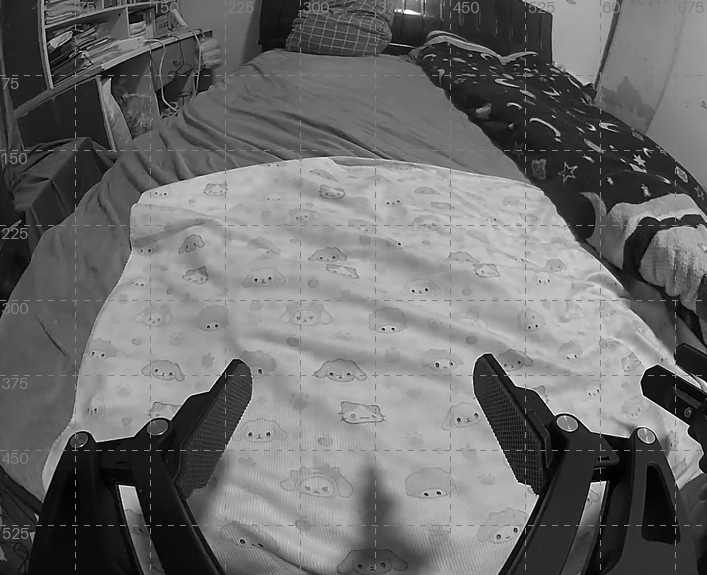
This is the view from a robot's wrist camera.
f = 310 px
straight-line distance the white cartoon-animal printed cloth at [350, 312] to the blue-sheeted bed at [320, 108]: 54 centimetres.
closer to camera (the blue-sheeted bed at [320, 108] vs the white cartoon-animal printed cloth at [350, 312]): The white cartoon-animal printed cloth.
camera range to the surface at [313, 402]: 21 centimetres.
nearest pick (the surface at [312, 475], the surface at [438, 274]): The surface at [312, 475].
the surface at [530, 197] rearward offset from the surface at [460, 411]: 24 centimetres.
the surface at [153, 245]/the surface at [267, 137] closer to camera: The surface at [153, 245].
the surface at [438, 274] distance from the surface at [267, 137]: 39 centimetres.
